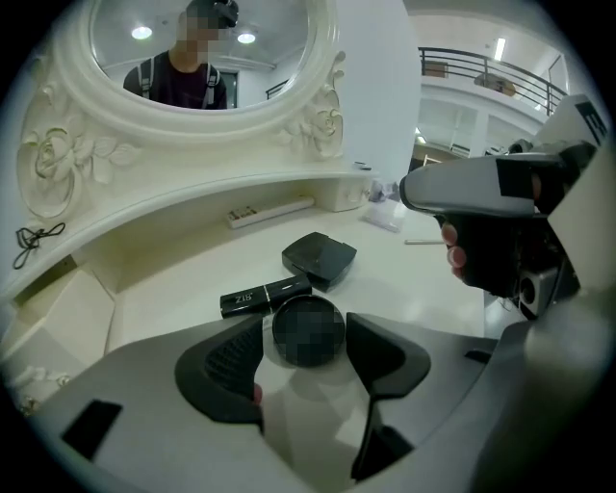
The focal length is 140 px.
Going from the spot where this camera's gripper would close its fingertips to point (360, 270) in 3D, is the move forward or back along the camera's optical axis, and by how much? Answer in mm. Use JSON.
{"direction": "forward", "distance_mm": 59}

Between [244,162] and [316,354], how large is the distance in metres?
0.30

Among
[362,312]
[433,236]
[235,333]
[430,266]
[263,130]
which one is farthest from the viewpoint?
[433,236]

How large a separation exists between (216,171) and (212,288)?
0.629 ft

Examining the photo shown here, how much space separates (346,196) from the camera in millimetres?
304

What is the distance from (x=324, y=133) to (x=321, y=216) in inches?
8.55

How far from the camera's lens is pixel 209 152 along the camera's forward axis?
18.5cm

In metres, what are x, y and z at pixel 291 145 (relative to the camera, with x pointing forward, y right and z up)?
(0.279, -0.033, 0.217)

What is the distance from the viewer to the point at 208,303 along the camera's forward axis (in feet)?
0.38

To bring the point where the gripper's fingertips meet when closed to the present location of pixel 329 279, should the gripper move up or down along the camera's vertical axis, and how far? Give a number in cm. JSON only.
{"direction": "up", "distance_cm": 2.3}

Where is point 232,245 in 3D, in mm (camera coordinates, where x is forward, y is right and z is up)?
(194, -105, 1)

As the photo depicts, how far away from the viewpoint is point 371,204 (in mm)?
383

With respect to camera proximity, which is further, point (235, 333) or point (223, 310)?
point (223, 310)

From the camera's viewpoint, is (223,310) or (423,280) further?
(423,280)

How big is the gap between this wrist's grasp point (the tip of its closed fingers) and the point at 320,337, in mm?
20

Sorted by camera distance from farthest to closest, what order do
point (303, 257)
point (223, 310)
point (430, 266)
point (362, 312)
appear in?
point (430, 266)
point (303, 257)
point (362, 312)
point (223, 310)

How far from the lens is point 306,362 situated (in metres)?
0.09

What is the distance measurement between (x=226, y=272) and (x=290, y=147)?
11.04 inches

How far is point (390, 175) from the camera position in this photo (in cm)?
87.8

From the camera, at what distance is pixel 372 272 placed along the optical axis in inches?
6.55

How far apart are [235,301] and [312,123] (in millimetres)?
376

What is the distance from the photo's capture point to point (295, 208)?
0.30 m

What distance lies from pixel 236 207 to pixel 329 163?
0.896 ft

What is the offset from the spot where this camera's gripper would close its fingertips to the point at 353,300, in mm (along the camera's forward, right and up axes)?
(22, 37, 0)

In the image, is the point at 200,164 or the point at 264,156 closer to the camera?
the point at 200,164

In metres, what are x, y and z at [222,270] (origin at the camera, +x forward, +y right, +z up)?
(0.154, -0.097, -0.028)

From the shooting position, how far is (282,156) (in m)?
0.28
